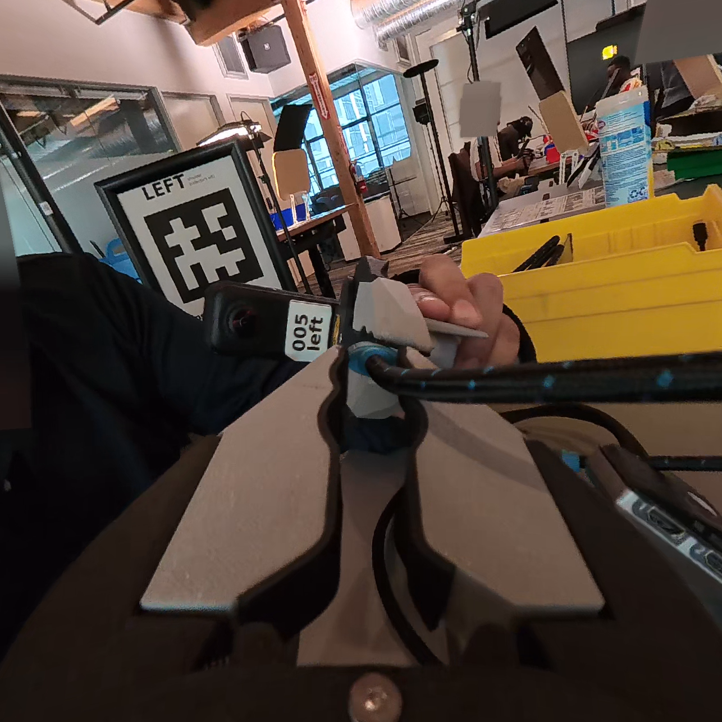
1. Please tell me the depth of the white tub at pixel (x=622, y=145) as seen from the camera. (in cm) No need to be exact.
It's roughly 85 centimetres from the lens.
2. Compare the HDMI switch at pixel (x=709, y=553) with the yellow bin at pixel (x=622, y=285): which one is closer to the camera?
That would be the HDMI switch.
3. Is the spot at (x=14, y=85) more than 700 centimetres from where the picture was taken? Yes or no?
No.
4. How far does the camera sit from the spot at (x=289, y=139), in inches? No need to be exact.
It's about 97 inches away.
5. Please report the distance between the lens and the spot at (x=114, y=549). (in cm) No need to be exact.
7 centimetres or so.
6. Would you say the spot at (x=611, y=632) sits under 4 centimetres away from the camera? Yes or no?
No.
